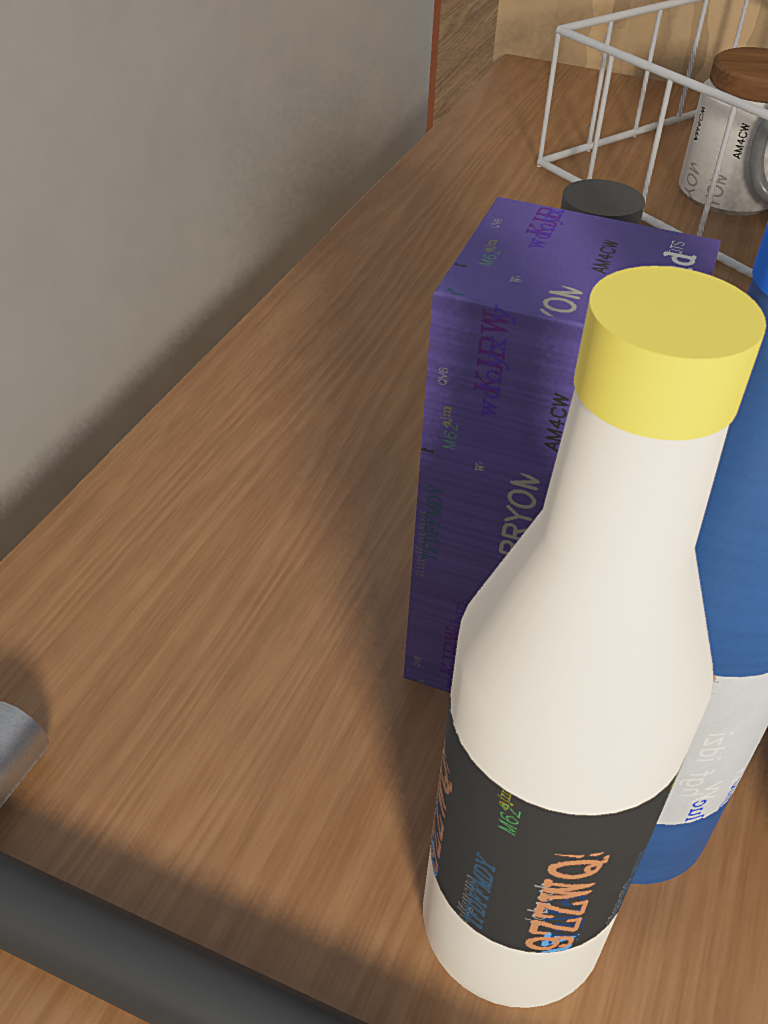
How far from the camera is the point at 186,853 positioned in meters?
0.341

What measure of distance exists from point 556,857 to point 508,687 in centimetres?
5.6

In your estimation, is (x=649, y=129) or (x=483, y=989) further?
(x=649, y=129)

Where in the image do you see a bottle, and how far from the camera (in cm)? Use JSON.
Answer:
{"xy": [588, 647], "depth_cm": 20.3}

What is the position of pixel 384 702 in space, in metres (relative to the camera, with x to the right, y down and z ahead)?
(0.000, 0.075, 0.390)

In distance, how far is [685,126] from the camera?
0.824 meters

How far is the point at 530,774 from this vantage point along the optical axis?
0.224 metres

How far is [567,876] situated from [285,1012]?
94mm

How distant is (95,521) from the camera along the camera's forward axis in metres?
0.458

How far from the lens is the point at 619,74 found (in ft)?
2.981

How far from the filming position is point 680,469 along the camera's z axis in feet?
0.583

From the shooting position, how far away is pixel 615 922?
0.328 metres

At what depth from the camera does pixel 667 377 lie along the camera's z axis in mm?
164

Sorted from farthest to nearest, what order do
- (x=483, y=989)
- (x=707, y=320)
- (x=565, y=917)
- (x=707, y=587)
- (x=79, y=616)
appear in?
(x=79, y=616) → (x=483, y=989) → (x=565, y=917) → (x=707, y=587) → (x=707, y=320)

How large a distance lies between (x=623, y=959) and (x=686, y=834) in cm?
4.5

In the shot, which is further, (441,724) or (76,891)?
(441,724)

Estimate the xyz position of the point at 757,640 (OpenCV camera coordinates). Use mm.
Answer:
(94, 32, 249)

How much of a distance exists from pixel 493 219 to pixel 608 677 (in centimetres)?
16.4
